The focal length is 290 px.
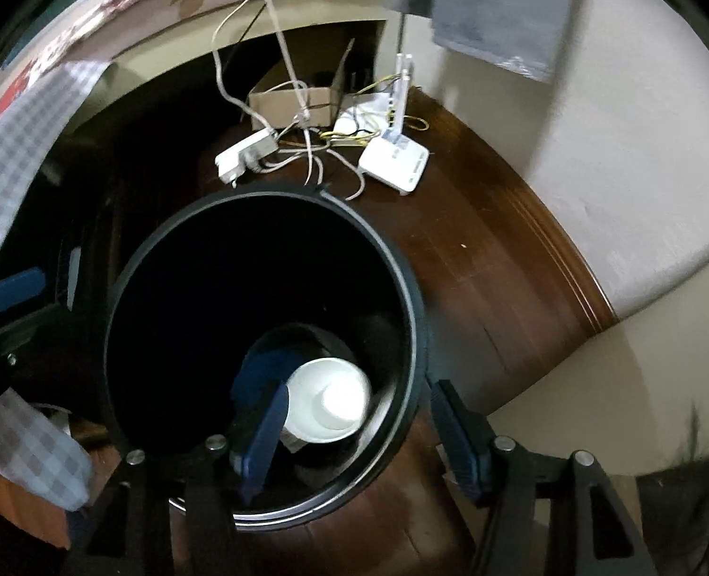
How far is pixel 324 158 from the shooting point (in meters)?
0.576

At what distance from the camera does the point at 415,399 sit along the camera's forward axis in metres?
0.146

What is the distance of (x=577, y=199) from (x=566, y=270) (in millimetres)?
133

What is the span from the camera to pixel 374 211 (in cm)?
51.3

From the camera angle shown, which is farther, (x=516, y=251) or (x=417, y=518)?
(x=516, y=251)

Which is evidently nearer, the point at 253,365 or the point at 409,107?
the point at 253,365

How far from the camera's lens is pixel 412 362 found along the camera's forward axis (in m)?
0.153

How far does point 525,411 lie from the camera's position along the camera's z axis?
0.271 meters

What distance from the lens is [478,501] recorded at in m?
0.059

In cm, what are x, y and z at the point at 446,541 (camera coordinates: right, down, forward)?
(13.1, 35.7, 27.9)

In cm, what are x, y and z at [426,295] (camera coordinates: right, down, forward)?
(11.3, 1.1, 44.5)

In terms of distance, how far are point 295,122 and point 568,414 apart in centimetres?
71.7

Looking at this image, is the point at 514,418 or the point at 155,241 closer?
the point at 155,241

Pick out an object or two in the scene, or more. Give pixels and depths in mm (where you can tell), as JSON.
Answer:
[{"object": "black round trash bin", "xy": [392, 258], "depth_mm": 179}, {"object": "blue cloth", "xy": [261, 367], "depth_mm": 384}, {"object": "red paper cup", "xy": [328, 400]}, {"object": "cardboard box", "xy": [293, 101]}]

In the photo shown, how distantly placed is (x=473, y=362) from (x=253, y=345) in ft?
1.068

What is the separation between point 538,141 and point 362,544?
0.692 metres

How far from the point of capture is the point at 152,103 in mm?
519

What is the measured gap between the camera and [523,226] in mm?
483
